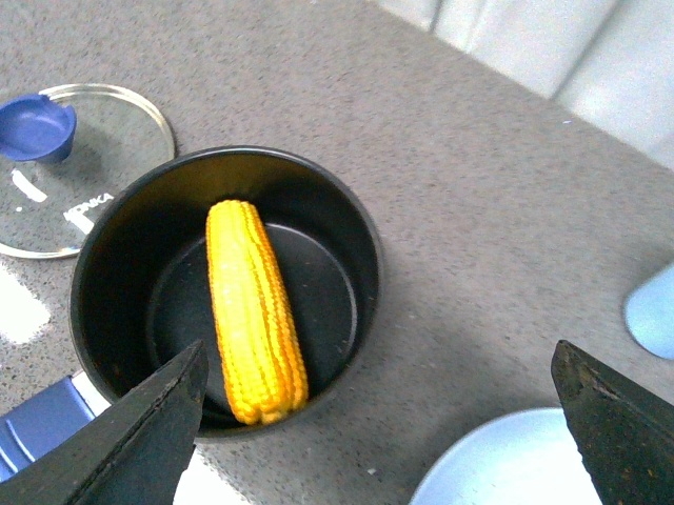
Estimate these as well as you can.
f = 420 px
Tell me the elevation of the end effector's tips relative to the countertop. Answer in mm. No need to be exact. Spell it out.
two hundred millimetres
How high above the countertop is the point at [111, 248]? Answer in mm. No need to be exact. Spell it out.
sixty-eight millimetres
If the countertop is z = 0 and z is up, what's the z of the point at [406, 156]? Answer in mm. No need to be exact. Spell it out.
zero millimetres
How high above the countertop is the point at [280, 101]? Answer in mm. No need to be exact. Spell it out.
zero millimetres
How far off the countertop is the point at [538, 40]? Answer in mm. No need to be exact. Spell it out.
forty-three millimetres
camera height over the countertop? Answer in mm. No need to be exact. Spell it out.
three hundred millimetres
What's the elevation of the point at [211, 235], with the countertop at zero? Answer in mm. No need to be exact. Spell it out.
forty-two millimetres
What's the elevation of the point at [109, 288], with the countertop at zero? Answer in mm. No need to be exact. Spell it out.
fifty-seven millimetres
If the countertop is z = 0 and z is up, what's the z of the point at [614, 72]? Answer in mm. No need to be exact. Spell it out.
forty-two millimetres
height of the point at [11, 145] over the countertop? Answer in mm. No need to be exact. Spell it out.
forty-nine millimetres
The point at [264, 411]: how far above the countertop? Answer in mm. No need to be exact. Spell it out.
forty-seven millimetres
